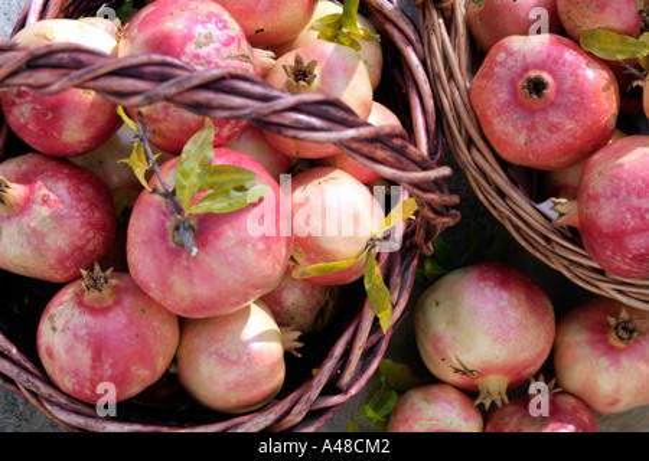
**Question:** Where along the depth axis is the ripe pomegranate at (212, 248), counting from the camera, in inches? Round it. Digits only.
**Answer:** 19

**Question:** Distance, the point at (472, 54) to the green leaf at (195, 164), in inches? Round it. Digits only.
**Answer:** 10

**Question:** Report the point-to-point distance between the pomegranate calyx at (97, 285) and the ripe pomegranate at (212, 248). Give it in inches. Round it. Digits only.
**Answer:** 3

**Question:** Between the point at (18, 307) and the point at (159, 231), what's the distance, in inches? Round it. Digits only.
**Answer:** 7

**Question:** Nearer to camera: the point at (18, 307), or the green leaf at (195, 164)?
**Answer:** green leaf at (195, 164)

**Question:** Depth-wise, the pomegranate calyx at (97, 285) or the point at (472, 54): which comes first?
**Answer:** pomegranate calyx at (97, 285)

**Question:** Range to the point at (159, 231), in inches? Round it. Digits only.
**Answer:** 19

**Question:** How far away from the viewer does the point at (491, 350) sit, in inches? Round it. Digits only.
**Answer:** 25

